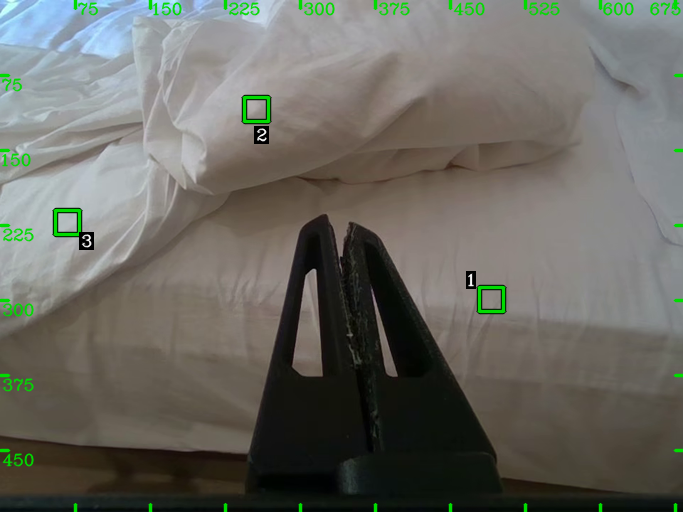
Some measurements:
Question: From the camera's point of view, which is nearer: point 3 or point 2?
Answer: point 2

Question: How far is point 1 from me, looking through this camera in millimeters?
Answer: 377 mm

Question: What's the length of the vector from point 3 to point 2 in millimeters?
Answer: 198 mm

